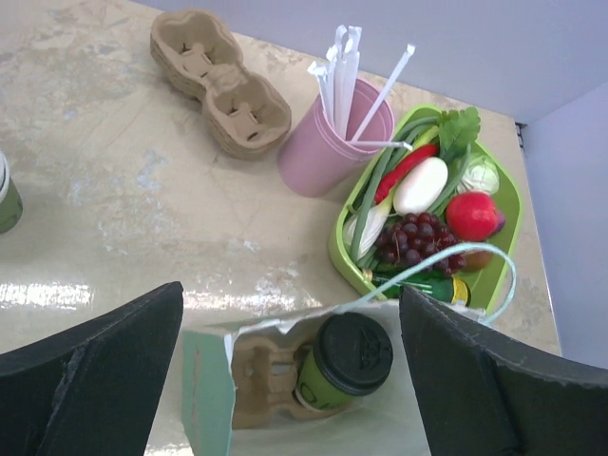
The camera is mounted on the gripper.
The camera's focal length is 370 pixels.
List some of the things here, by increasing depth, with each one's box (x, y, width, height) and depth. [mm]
green paper cup: [0, 152, 23, 83]; 354 mm
wrapped white straw: [308, 62, 25, 64]; 380 mm
green paper cup: [294, 313, 99, 98]; 382 mm
wrapped white straw: [328, 25, 21, 114]; 405 mm
wrapped white straw: [352, 44, 63, 97]; 433 mm
cardboard cup holder: [232, 331, 117, 98]; 434 mm
pink plastic cup: [277, 79, 117, 119]; 487 mm
red grape bunch: [375, 213, 91, 63]; 519 mm
cardboard cup holder: [150, 9, 142, 151]; 525 mm
green glass bottle: [363, 270, 108, 36]; 550 mm
red pomegranate: [446, 192, 54, 49]; 563 mm
white egg-shaped vegetable: [393, 157, 55, 59]; 568 mm
red chili pepper: [374, 143, 65, 61]; 587 mm
green plastic basket: [329, 104, 193, 209]; 592 mm
green leafy vegetable: [457, 152, 43, 44]; 600 mm
green leafy vegetable: [439, 106, 42, 57]; 603 mm

